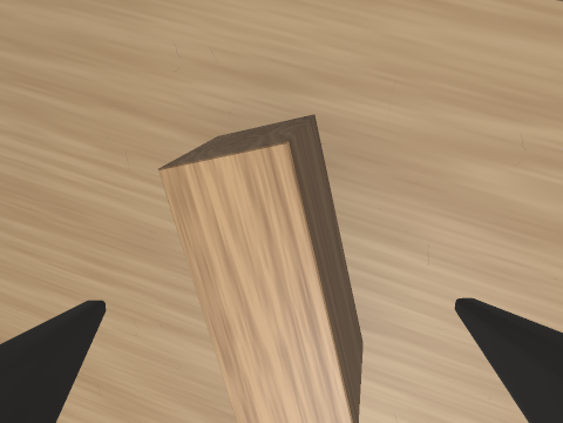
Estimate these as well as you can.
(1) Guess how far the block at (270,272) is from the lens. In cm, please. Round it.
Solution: 16 centimetres
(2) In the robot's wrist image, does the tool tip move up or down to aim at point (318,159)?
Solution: up
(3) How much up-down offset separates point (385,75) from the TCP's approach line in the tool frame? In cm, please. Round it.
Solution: 6 centimetres up
